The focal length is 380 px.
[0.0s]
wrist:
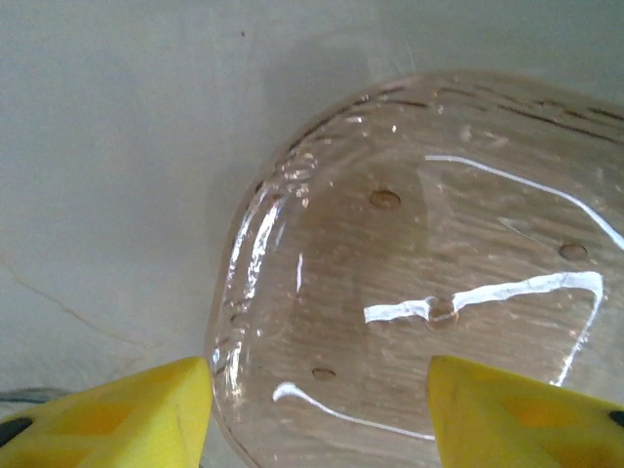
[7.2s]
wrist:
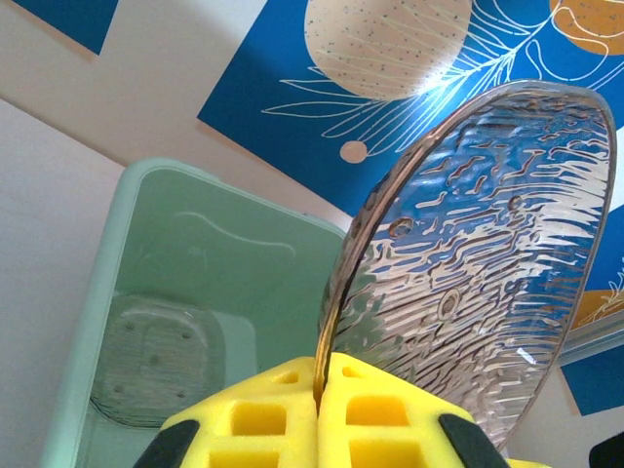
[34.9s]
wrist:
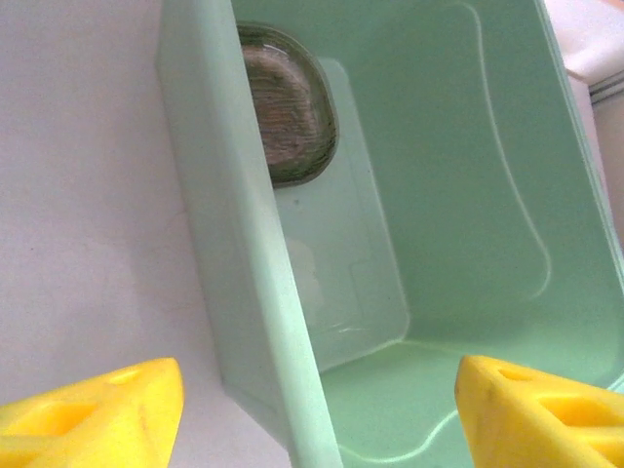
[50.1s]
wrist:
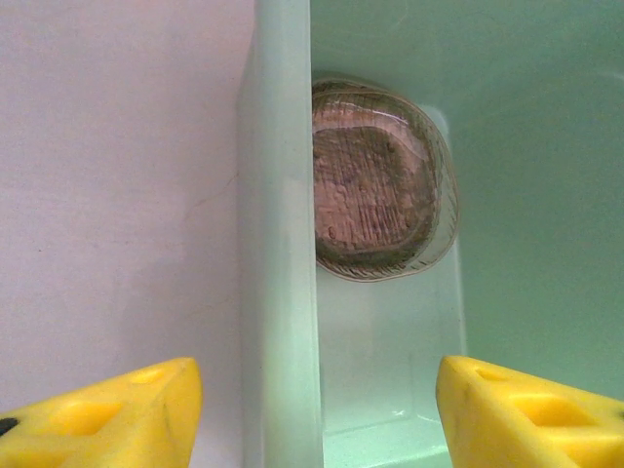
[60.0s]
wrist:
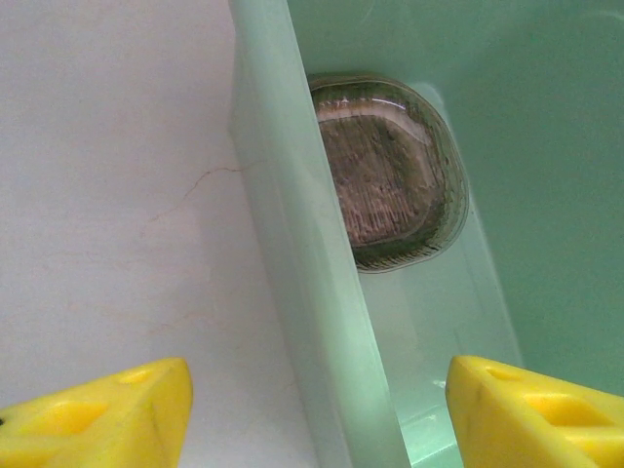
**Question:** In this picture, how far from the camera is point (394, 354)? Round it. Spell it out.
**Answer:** Thirty centimetres

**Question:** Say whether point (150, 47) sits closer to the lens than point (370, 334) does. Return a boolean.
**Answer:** False

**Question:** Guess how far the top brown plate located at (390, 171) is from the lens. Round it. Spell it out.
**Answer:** Thirty centimetres

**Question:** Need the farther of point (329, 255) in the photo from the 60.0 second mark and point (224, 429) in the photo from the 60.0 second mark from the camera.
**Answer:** Point (224, 429) in the photo from the 60.0 second mark

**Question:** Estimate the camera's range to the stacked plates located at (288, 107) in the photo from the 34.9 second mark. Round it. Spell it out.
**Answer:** Thirty-six centimetres

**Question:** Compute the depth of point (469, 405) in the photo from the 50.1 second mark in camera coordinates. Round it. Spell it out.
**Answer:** Eight centimetres

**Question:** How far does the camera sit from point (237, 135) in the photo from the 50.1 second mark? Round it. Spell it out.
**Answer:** Twenty-nine centimetres

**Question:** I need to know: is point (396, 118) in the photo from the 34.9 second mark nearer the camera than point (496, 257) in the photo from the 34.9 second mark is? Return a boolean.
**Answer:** False

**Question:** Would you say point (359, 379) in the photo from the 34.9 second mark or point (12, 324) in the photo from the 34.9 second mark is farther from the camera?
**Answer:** Point (359, 379) in the photo from the 34.9 second mark

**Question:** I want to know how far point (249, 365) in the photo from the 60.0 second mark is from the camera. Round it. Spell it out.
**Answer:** Twenty-seven centimetres

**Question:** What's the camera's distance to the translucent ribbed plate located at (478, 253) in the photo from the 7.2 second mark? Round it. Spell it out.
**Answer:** Fifteen centimetres

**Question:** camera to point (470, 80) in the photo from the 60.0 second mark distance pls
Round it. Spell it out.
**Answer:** Thirty-two centimetres

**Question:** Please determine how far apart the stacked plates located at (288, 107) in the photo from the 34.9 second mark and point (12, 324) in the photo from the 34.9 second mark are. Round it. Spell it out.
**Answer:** Twenty-seven centimetres

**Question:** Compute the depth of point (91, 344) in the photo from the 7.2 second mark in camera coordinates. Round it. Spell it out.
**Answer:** Twenty centimetres

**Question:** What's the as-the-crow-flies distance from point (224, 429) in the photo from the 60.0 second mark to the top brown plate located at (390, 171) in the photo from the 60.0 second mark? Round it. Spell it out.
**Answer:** Twenty-two centimetres

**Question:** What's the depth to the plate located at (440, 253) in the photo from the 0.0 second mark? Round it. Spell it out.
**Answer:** Twelve centimetres

